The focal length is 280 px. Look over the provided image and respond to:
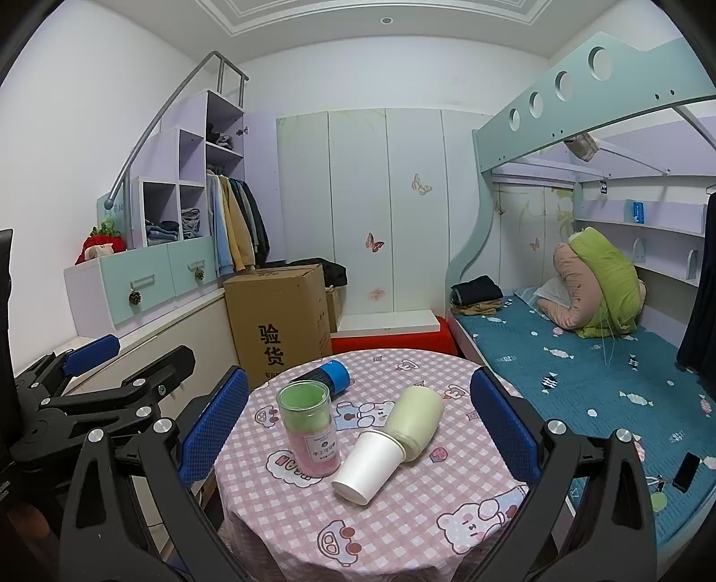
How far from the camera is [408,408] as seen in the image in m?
0.365

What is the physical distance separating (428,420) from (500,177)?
1808mm

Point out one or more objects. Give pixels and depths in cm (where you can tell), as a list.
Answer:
- cream-green cup (413, 422): 34.2 cm
- white paper cup (368, 466): 28.3 cm
- blue-capped can (324, 376)
- clear pink-and-green jar (309, 428)
- pink checked cloth (402, 537)

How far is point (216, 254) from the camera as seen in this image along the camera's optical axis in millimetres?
1303

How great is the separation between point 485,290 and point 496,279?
1.038 feet

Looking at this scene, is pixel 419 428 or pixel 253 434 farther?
pixel 253 434

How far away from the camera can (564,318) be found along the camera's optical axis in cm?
121.0

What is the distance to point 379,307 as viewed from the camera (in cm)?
191.8

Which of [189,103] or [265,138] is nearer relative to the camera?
[189,103]

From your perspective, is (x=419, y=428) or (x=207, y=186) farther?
(x=207, y=186)

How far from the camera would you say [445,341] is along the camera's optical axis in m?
1.533

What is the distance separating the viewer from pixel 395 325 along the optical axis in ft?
5.425

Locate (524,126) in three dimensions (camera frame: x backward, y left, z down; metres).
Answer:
(-0.926, -0.762, -0.757)

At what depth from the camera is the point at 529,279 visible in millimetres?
1777

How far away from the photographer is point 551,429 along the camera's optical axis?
0.062 metres

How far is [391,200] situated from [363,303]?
721 millimetres

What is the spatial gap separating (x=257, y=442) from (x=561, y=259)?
5.639 ft

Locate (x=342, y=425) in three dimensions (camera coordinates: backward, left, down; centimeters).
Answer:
(-43.6, 2.7, 22.9)
